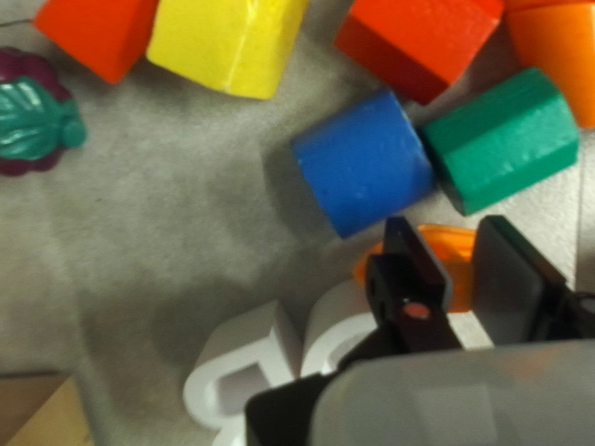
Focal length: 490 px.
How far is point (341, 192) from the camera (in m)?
0.170
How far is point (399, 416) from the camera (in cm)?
7.2
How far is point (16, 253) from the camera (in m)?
0.224
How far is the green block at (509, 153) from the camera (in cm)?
16.5
